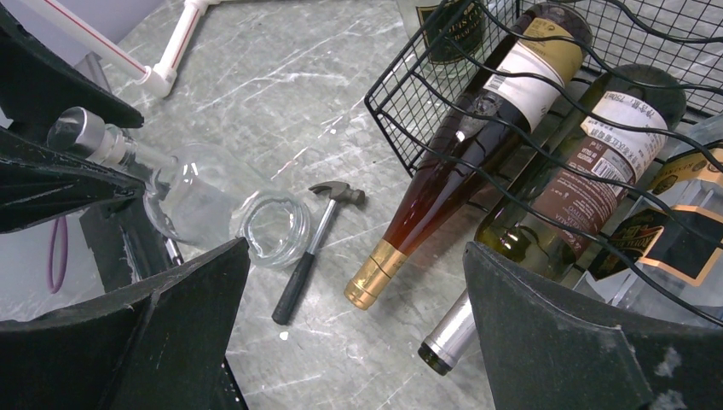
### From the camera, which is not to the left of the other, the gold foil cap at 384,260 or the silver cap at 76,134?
The gold foil cap

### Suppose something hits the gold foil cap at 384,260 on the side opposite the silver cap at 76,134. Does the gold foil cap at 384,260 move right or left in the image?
Left

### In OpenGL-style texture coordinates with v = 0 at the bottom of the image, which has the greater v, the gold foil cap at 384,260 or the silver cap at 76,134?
The silver cap

